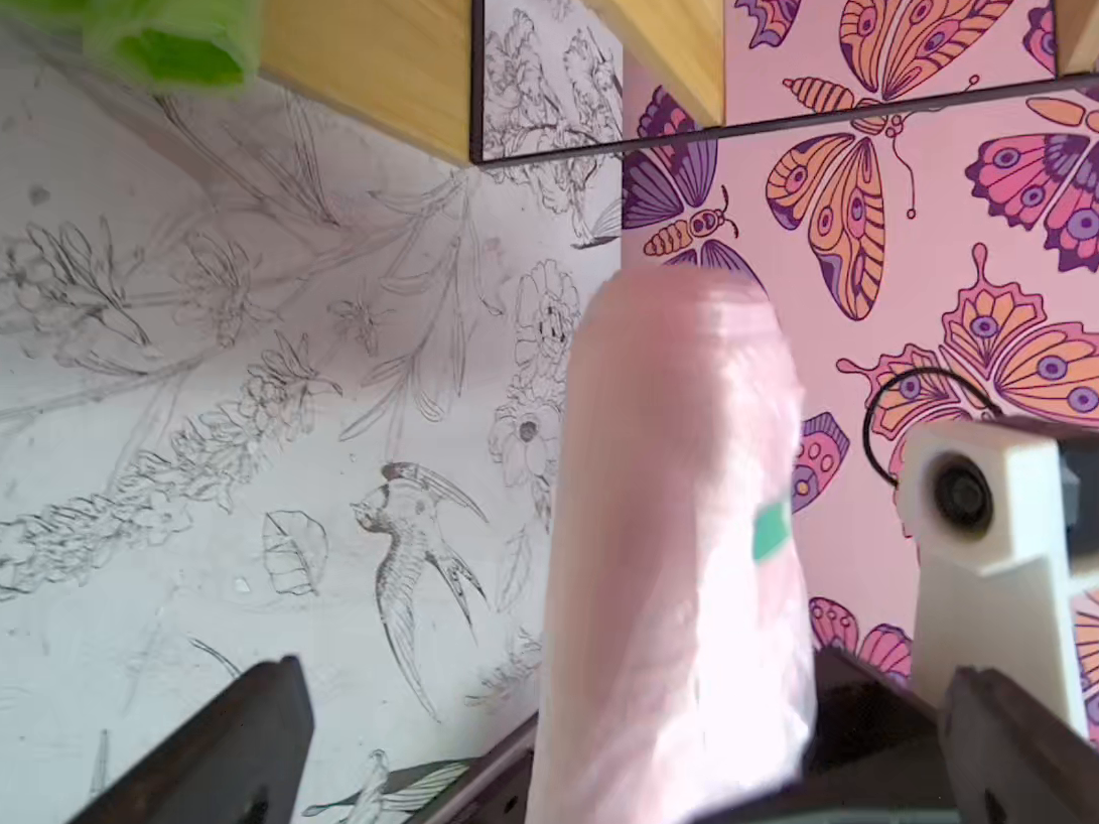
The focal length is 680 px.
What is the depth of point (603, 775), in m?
0.120
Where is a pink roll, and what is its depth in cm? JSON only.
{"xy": [679, 704], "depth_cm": 11.8}
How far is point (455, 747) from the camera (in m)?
0.425
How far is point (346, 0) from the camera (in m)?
0.343
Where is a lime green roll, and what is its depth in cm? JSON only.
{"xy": [175, 28], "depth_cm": 21.7}
